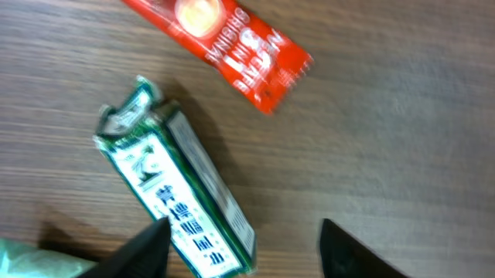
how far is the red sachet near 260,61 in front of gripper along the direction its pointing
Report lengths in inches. 1.7 inches
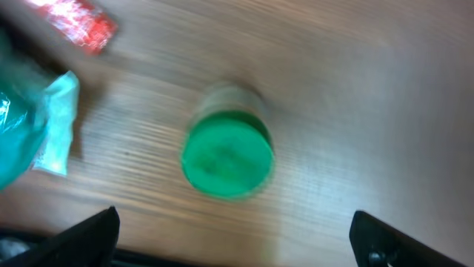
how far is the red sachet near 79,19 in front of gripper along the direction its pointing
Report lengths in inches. 5.5 inches
